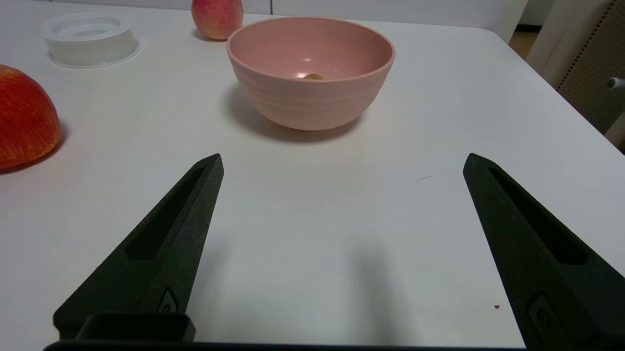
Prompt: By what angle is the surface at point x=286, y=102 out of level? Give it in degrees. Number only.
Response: 72

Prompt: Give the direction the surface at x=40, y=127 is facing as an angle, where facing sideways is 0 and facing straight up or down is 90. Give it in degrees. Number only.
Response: 2

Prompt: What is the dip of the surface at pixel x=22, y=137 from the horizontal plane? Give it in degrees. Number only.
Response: 89

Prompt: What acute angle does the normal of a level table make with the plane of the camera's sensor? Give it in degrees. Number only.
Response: 43

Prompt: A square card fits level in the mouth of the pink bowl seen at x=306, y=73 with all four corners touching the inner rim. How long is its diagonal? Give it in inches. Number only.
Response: 5.6

